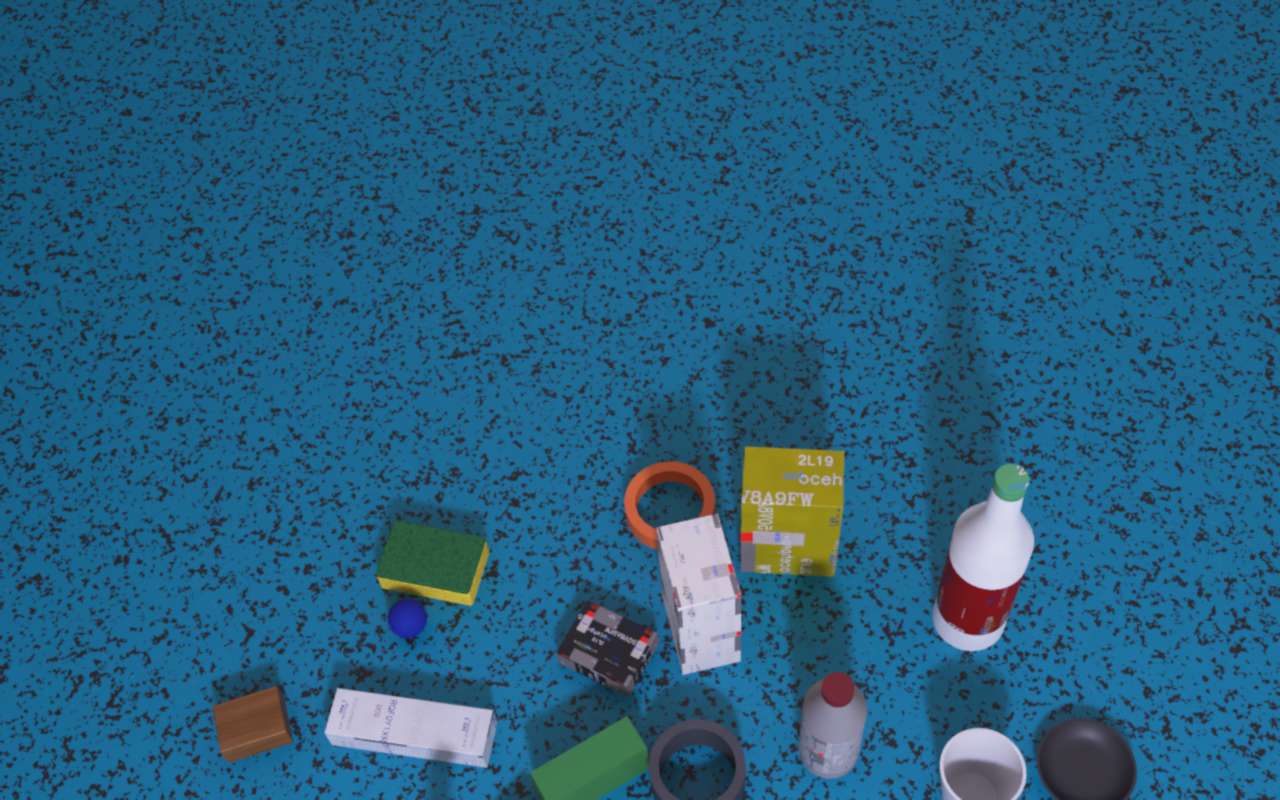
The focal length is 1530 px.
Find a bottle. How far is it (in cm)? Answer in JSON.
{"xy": [985, 565], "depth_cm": 144.5}
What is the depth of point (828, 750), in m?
1.47
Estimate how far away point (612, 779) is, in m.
1.52
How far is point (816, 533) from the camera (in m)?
1.58
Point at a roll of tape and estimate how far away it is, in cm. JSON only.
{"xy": [658, 477], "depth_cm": 172.0}
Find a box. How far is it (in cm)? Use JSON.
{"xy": [700, 593], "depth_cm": 147.5}
